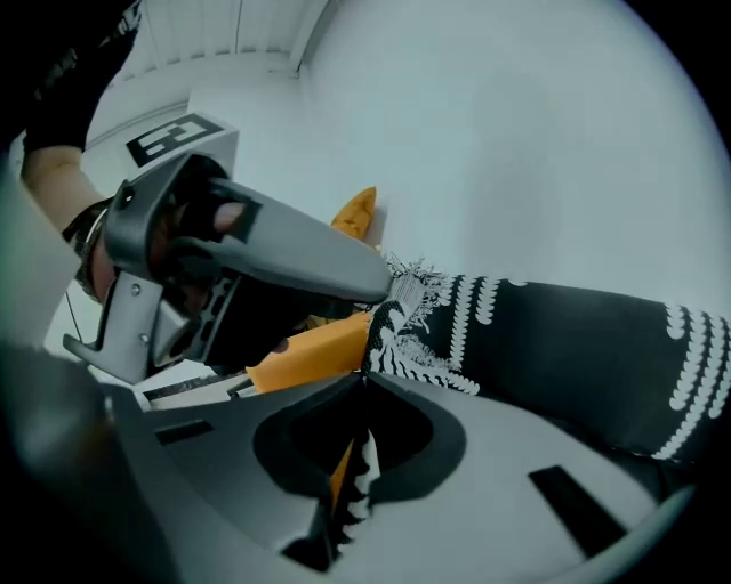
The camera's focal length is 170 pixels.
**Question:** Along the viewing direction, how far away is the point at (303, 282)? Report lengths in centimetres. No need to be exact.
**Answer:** 7

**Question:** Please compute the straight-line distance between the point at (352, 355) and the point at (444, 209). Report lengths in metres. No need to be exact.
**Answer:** 0.55

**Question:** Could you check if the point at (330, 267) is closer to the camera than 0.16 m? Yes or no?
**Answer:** yes

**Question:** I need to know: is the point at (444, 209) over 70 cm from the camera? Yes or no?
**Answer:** no

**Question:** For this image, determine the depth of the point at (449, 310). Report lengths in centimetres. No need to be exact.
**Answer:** 47

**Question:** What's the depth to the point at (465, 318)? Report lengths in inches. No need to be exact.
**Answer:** 17

